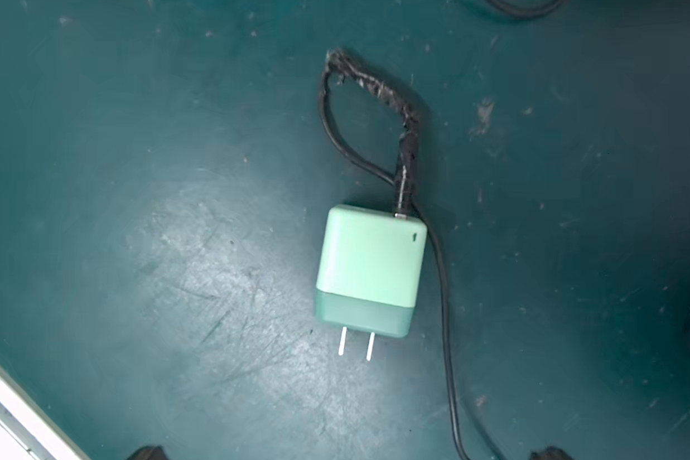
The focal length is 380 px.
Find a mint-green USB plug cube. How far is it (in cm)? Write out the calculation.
Position in the image: (372, 243)
Edge pixels: (320, 262), (419, 280)
Span in the image = √((419 − 320)² + (280 − 262)²) = 101 px
True span ≈ 4.1 cm
Depth = focal length × true span ÷ span in the image = 380 × 4.1 ÷ 101 = 15.4 cm
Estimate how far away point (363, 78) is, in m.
0.165
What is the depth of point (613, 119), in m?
0.164
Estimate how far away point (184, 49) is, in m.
0.171
